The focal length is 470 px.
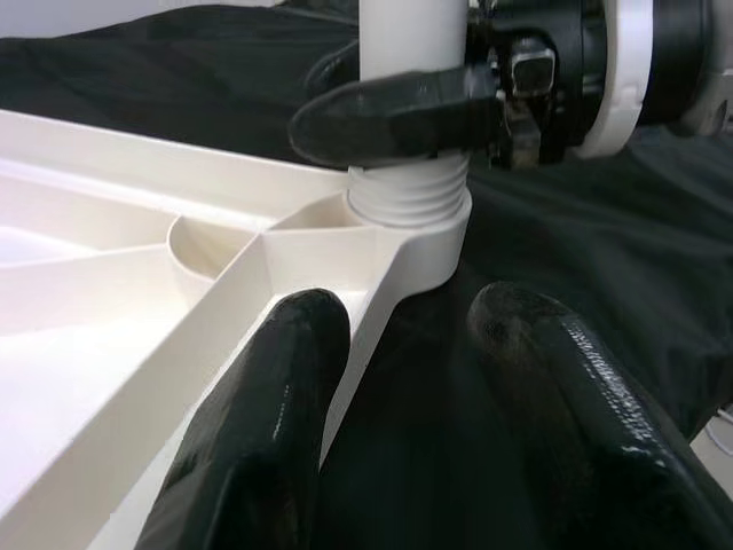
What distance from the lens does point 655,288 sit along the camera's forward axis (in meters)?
0.211

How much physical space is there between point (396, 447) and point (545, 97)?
11.7 centimetres

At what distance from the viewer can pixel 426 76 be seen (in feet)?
0.456

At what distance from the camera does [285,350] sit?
0.070 m

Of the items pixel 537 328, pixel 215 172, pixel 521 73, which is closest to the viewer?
pixel 537 328

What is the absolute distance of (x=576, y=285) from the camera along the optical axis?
0.689 ft

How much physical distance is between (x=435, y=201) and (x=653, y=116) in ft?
0.238

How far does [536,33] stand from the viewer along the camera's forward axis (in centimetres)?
13.5

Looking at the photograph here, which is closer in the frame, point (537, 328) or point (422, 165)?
point (537, 328)

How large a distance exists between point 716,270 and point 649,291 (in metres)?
0.041

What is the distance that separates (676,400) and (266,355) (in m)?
0.170

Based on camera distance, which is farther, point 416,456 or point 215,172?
point 215,172

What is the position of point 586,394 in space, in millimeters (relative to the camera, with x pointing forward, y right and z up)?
(61, 29, -16)

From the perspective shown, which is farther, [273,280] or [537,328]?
[273,280]

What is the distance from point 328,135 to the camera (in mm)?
151

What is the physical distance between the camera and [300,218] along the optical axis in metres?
0.179

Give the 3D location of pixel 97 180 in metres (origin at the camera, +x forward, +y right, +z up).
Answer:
(0.211, -0.123, 0.042)

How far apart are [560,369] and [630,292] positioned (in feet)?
0.557

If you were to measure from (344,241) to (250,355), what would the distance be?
101 mm

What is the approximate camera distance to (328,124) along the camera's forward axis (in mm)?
148

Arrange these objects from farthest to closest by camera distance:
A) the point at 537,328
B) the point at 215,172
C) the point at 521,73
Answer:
the point at 215,172 > the point at 521,73 > the point at 537,328

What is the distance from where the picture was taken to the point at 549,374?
0.066 meters

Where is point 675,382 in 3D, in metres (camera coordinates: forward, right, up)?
(0.177, 0.117, -0.042)
